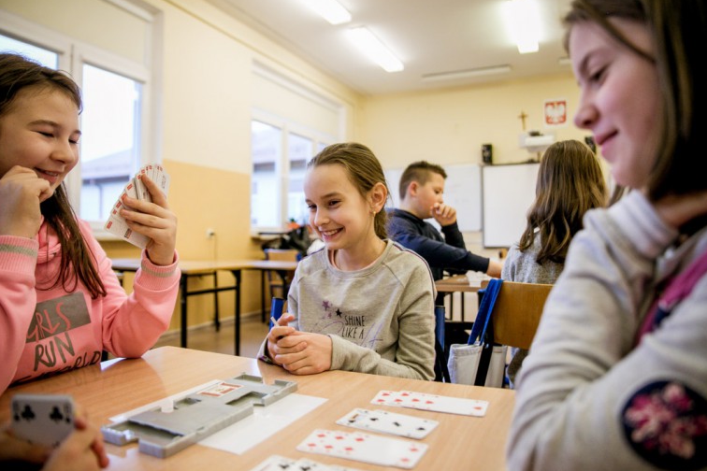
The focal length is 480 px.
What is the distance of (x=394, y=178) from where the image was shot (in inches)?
325

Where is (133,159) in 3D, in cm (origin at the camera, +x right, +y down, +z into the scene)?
(-207, -72, 453)

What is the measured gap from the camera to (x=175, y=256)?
114cm

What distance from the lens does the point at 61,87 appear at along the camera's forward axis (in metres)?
1.02

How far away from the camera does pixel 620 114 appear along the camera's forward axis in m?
0.46

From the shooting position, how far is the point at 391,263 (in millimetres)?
1371

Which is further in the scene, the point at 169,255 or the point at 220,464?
the point at 169,255

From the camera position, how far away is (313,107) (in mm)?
7392

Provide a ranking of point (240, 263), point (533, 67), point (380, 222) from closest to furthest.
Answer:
1. point (380, 222)
2. point (240, 263)
3. point (533, 67)

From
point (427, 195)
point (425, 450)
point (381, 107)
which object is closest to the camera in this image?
point (425, 450)

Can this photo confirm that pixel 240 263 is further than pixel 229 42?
No

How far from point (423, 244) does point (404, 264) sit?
1.58m

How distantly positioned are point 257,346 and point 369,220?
3.14 metres

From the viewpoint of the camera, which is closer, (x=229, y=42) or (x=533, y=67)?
(x=229, y=42)

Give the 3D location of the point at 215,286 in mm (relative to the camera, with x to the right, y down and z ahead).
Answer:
(-1339, 494, 4678)

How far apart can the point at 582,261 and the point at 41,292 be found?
1027 mm

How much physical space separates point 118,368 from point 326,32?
5.58 m

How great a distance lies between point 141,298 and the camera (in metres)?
1.11

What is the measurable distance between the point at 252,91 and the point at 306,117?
4.62ft

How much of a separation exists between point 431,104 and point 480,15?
261 centimetres

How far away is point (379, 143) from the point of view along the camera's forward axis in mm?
8481

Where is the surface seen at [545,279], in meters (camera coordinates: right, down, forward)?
(0.80, 0.18, 2.00)

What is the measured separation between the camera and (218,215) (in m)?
5.31
